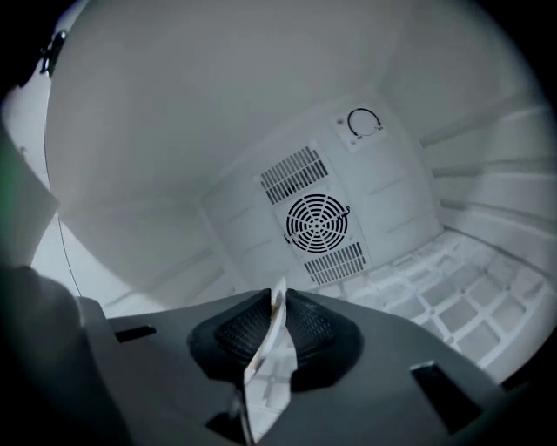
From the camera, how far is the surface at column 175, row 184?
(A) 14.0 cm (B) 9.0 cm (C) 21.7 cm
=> A
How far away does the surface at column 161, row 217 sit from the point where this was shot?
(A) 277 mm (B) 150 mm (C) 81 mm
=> B
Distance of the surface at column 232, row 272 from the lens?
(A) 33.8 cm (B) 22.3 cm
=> B
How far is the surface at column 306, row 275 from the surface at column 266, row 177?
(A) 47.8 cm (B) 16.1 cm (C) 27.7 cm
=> B
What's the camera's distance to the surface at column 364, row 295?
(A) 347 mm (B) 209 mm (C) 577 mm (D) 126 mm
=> D
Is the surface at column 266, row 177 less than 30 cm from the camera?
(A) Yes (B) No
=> A
